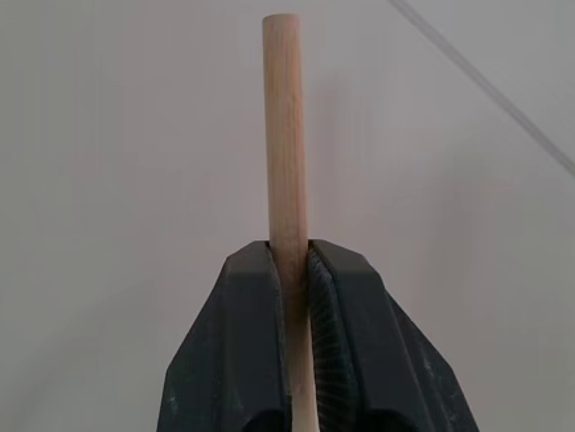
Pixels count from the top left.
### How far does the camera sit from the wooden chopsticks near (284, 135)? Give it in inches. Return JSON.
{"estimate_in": 3.8}

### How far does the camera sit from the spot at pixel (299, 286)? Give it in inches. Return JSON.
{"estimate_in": 3.7}

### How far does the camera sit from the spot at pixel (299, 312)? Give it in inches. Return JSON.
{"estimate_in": 3.6}

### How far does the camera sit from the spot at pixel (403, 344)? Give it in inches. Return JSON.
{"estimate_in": 2.7}

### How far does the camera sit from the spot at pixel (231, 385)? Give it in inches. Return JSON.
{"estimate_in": 2.4}

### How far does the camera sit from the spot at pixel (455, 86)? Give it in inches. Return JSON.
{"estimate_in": 7.0}

